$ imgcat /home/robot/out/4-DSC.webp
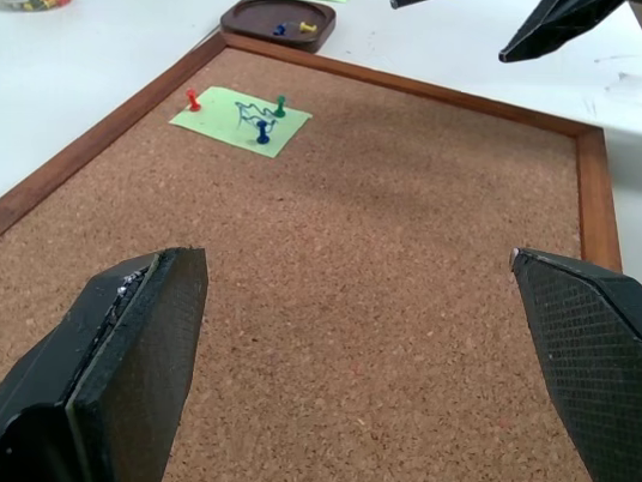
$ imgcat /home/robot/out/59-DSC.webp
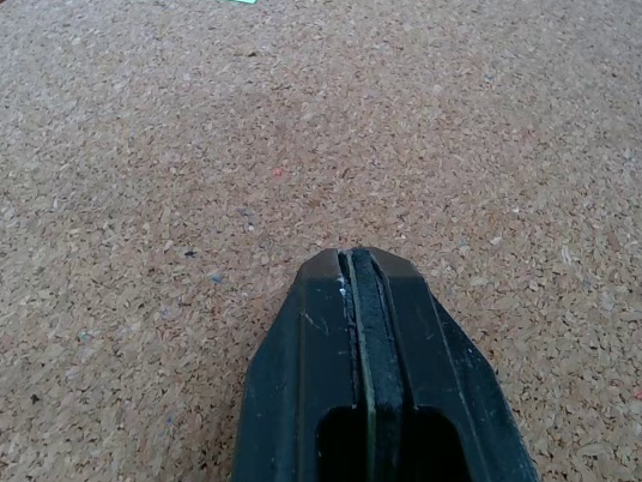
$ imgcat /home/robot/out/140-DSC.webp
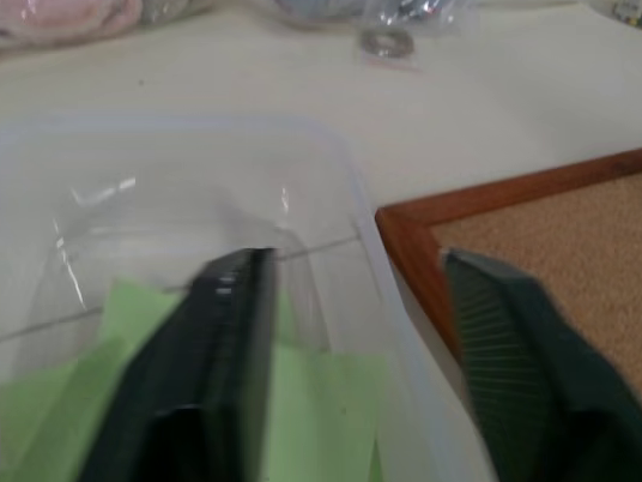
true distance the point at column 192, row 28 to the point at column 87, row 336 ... 27.6 centimeters.
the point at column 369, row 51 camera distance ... 38.0 centimeters.
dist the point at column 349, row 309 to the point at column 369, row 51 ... 25.0 centimeters.
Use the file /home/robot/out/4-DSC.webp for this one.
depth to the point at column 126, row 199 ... 24.0 centimeters.
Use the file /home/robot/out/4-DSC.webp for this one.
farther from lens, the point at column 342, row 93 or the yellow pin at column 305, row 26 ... The yellow pin at column 305, row 26.
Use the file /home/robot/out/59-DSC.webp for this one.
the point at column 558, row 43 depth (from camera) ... 17.4 centimeters.
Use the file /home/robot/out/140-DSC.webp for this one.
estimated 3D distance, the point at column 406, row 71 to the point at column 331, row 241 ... 19.5 centimeters.
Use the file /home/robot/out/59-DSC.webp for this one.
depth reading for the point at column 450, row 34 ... 17.5 centimeters.
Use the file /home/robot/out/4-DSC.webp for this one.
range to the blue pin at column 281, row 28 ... 39.4 centimeters.
